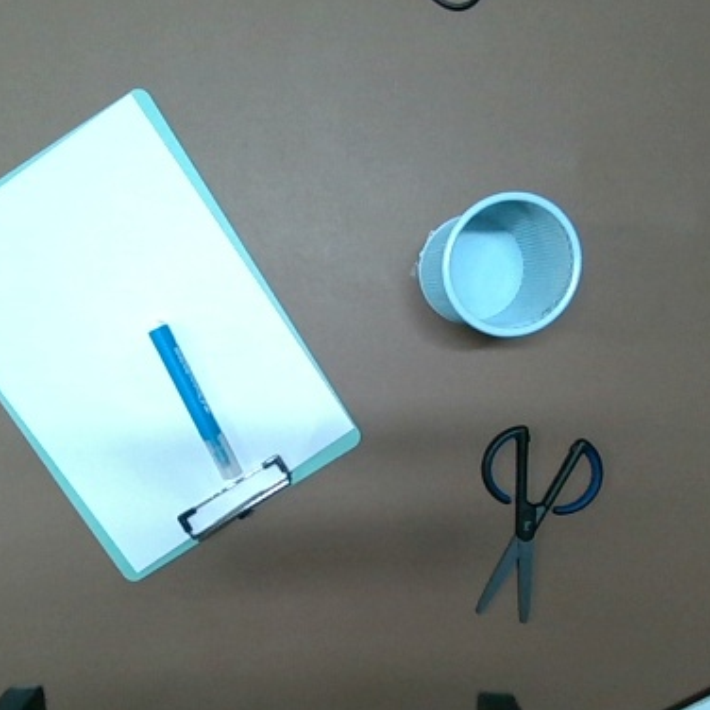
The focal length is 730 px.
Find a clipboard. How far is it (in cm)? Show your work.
Location: (129, 327)
Edge pixels: (18, 168), (244, 508)
Span in pixels = √((244 - 18)² + (508 - 168)²) = 408 px
True span ≈ 30.4 cm
Depth = focal length × true span / span in pixels = 730 × 30.4 / 408 = 54.4 cm
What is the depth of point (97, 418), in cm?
56.6
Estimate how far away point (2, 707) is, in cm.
13.7
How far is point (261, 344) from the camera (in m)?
0.561
